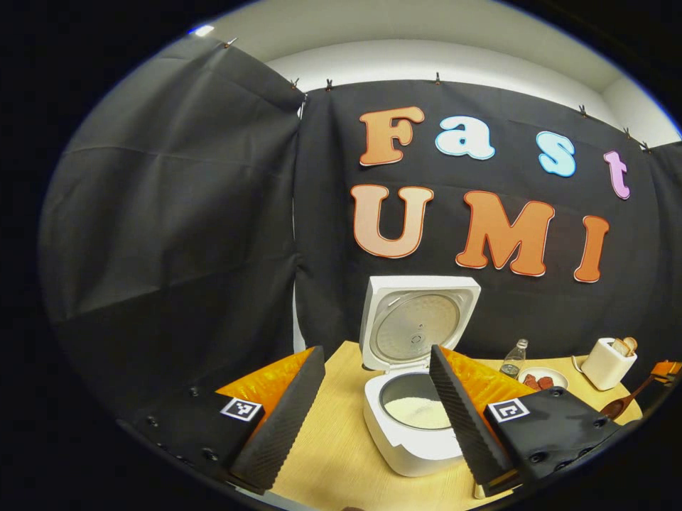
Judging by eye, point 249,280 is 779 mm from the camera.
Measured from the camera, point 570,245 sits behind point 390,342 by 112 mm.
The distance from point 182,221 to point 295,162 is 626 mm.
Taking depth into account, point 350,370 and point 390,342 are 343 mm apart.
